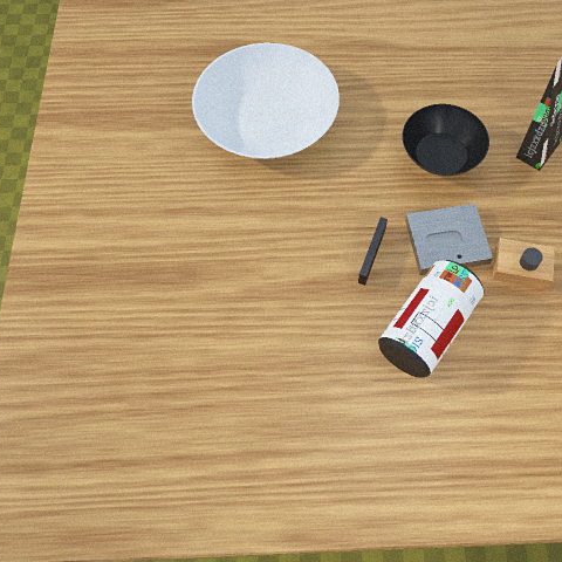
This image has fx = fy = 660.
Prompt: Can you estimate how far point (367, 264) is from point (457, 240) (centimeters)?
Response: 12 centimetres.

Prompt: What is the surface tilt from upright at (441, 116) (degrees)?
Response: 33 degrees.

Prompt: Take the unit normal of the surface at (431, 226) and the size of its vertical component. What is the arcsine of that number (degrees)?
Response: 89 degrees.

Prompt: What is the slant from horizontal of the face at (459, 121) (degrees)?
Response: 56 degrees.

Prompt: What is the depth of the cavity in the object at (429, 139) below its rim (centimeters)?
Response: 3 centimetres.

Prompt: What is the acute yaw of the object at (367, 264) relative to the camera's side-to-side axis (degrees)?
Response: 69 degrees.

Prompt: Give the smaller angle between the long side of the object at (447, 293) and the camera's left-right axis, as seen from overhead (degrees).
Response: 53 degrees.

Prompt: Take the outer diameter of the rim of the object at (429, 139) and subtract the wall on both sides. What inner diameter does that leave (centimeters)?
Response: 11 centimetres.

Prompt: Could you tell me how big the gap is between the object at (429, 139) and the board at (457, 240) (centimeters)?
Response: 4 centimetres.

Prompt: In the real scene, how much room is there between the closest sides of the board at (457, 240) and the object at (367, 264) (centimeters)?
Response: 3 centimetres.

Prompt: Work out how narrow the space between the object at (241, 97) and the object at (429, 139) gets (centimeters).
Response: 9 centimetres.

